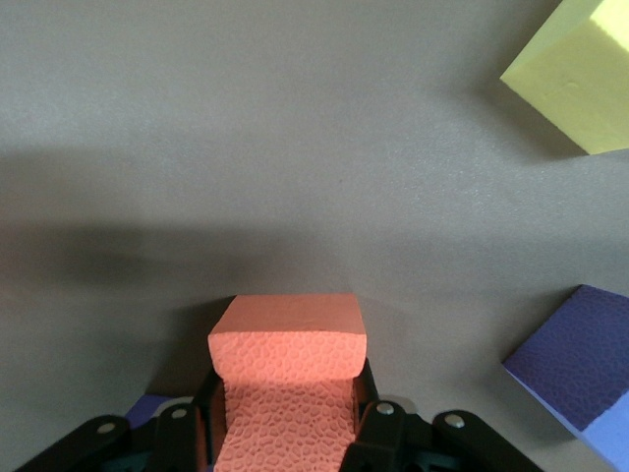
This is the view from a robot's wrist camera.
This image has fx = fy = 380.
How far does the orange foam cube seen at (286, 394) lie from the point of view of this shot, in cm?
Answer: 14 centimetres
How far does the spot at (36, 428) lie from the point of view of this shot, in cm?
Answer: 20 centimetres
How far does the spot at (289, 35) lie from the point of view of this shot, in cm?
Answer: 19 centimetres
